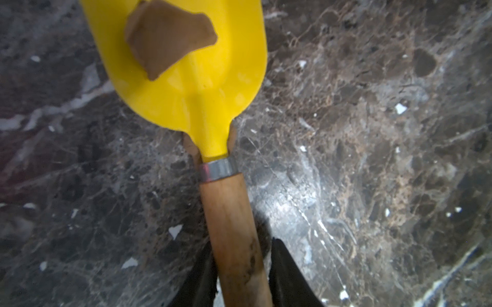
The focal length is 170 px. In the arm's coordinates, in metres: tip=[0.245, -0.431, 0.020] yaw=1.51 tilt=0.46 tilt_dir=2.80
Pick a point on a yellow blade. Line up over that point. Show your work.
Yellow blade: at (207, 87)
Spot straight below the gripper: (241, 246)
Gap right in the image ~ -0.017 m
Gap up in the image ~ 0.077 m
Image right, in the arm's axes = (cos(yaw), sin(yaw)) = (cos(1.51), sin(1.51)) = (0.061, 0.998)
Image up, in the arm's axes = (-sin(yaw), cos(yaw)) = (-0.998, 0.061)
Move = gap right * image right + gap up * image up = -0.017 * (0.061, 0.998) + 0.077 * (-0.998, 0.061) = (-0.078, -0.012) m
Goal = tip + move = (0.245, -0.431) + (-0.078, -0.012) = (0.167, -0.443) m
Distance to move = sqrt((-0.078)**2 + (-0.012)**2) = 0.079 m
Already lined up (within 0.02 m)? 0.079 >= 0.02, so no
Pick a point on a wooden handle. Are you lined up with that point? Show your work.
Wooden handle: at (231, 227)
Spot straight below the gripper: (241, 246)
Gap right in the image ~ -0.007 m
Gap up in the image ~ 0.019 m
Image right, in the arm's axes = (cos(yaw), sin(yaw)) = (cos(1.51), sin(1.51)) = (0.061, 0.998)
Image up, in the arm's axes = (-sin(yaw), cos(yaw)) = (-0.998, 0.061)
Move = gap right * image right + gap up * image up = -0.007 * (0.061, 0.998) + 0.019 * (-0.998, 0.061) = (-0.019, -0.006) m
Goal = tip + move = (0.245, -0.431) + (-0.019, -0.006) = (0.226, -0.437) m
Distance to move = sqrt((-0.019)**2 + (-0.006)**2) = 0.01992 m
Lined up (within 0.02 m)? 0.01992 < 0.02, so yes
